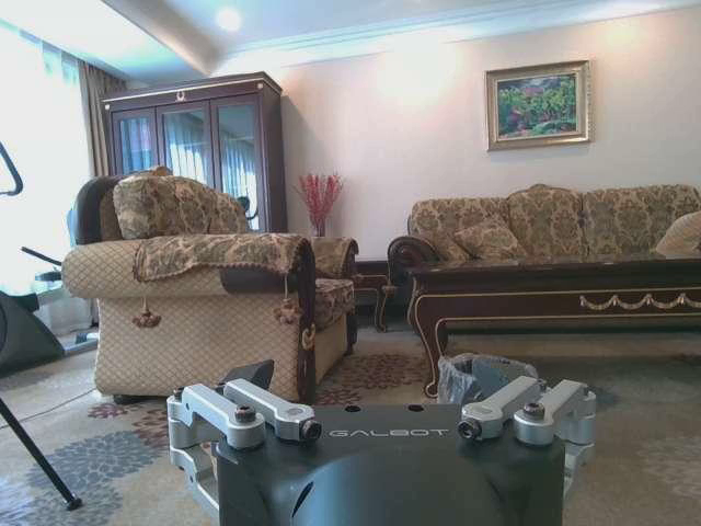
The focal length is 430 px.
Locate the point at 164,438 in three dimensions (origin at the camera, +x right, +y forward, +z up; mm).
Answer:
(-602, 1378, -542)

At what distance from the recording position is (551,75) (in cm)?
330.4

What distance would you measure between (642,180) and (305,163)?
2.67m

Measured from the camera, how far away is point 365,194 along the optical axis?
366.8 cm

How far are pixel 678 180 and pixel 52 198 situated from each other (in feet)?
15.56

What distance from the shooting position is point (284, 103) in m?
3.76

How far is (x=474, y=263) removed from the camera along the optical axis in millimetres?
1827

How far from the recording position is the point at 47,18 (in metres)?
2.90

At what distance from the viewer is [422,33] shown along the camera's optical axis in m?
3.50

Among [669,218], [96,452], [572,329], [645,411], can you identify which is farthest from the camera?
[669,218]

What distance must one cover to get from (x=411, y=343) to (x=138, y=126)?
294.1cm

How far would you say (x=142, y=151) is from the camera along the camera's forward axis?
12.036 ft

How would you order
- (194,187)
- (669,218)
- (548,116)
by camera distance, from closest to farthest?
(194,187) → (669,218) → (548,116)

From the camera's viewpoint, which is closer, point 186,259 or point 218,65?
point 186,259

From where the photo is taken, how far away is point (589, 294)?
1512mm

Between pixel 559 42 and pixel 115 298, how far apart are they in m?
3.55

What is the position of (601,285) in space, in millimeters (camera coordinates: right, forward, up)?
(877, 1501, -53)

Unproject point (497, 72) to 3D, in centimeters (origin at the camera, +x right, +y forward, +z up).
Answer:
(115.5, 338.3, 156.5)

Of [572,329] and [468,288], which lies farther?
[572,329]

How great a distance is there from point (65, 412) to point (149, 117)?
2.74 metres

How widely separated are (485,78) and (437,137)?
58.4 centimetres

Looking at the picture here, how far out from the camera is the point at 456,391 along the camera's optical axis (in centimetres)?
107.3

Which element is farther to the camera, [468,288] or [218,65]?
[218,65]
